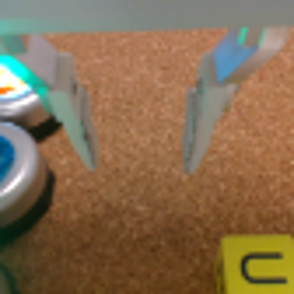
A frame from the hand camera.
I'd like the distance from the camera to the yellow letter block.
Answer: Maybe 175 millimeters.
